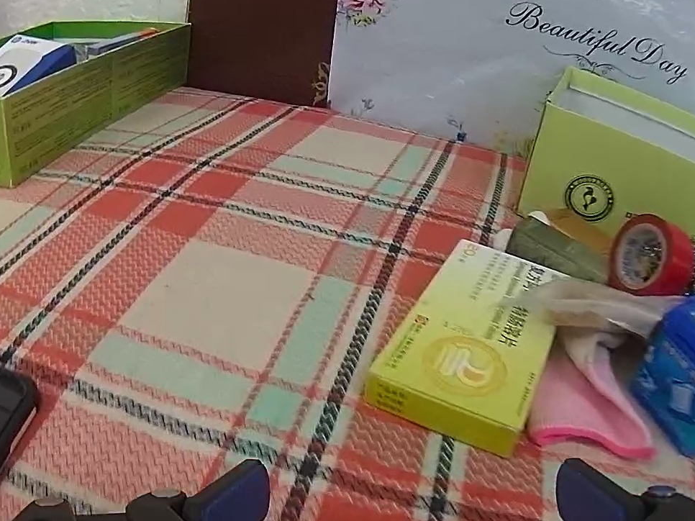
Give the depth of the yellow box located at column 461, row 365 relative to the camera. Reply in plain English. The camera is 0.225 m from the yellow box located at column 461, row 365.
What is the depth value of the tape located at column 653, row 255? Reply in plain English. Approximately 0.255 m.
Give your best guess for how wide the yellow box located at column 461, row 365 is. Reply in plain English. Around 0.065 m, I'd say.
